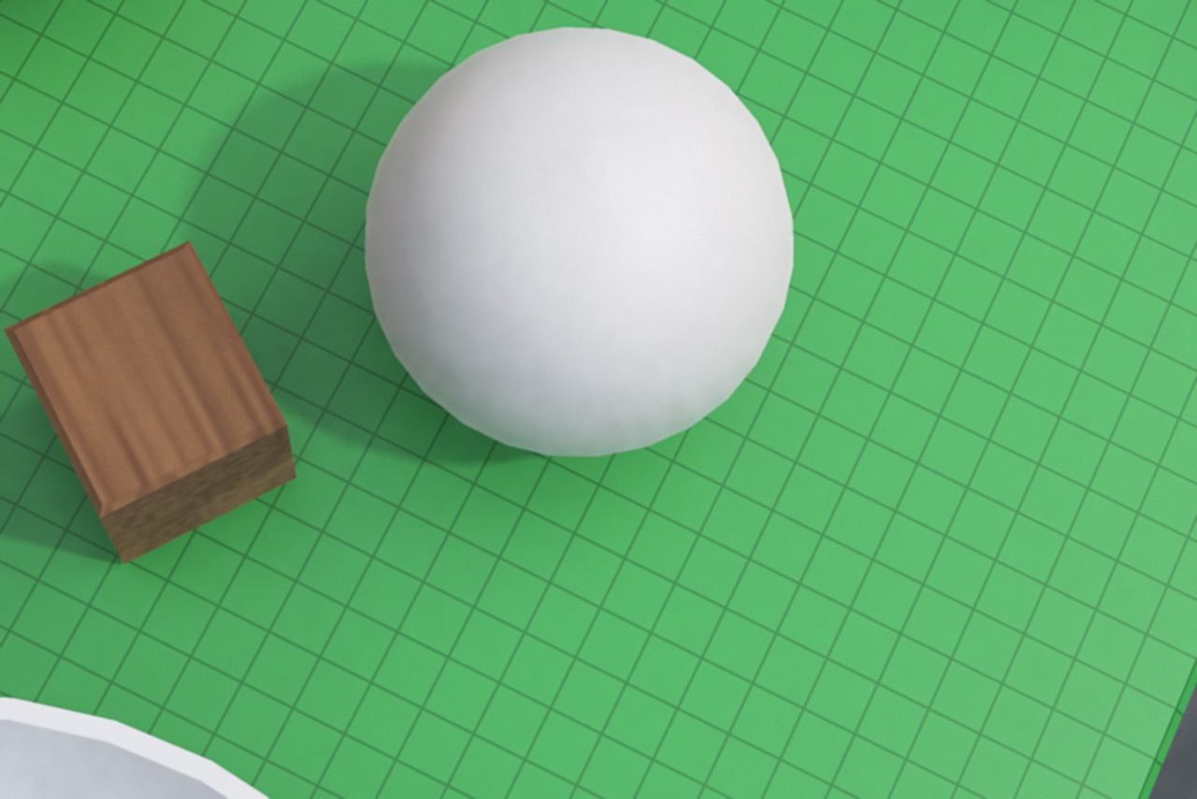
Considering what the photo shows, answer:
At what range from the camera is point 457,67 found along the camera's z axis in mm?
379

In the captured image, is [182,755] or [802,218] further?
[802,218]

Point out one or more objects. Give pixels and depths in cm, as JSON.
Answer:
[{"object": "ball", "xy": [578, 241], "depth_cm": 35.4}]

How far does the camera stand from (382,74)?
428 mm

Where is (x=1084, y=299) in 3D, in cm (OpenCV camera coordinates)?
(8.4, -1.7, 42.7)

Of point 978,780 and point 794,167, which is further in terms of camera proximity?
point 794,167

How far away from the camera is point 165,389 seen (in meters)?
0.372

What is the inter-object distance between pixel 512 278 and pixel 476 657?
0.076 meters

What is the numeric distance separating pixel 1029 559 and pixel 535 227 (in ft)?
0.369

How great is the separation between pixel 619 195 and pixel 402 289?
0.122 feet

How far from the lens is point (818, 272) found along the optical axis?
0.424 meters

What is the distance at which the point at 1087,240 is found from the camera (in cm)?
43.0

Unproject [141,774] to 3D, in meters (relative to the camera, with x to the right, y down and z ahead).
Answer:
(-0.065, 0.053, 0.351)

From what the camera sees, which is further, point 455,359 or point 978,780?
point 978,780

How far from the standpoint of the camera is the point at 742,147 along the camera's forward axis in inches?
14.51

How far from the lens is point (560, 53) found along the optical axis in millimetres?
367

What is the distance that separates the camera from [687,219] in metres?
0.358

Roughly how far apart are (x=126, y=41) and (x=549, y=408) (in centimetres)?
11.4
